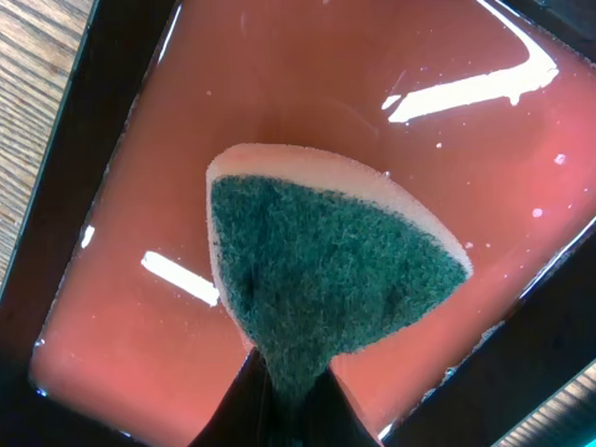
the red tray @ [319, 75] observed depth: 0.144 m.
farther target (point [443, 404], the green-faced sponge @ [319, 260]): Point [443, 404].
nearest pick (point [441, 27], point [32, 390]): Point [441, 27].
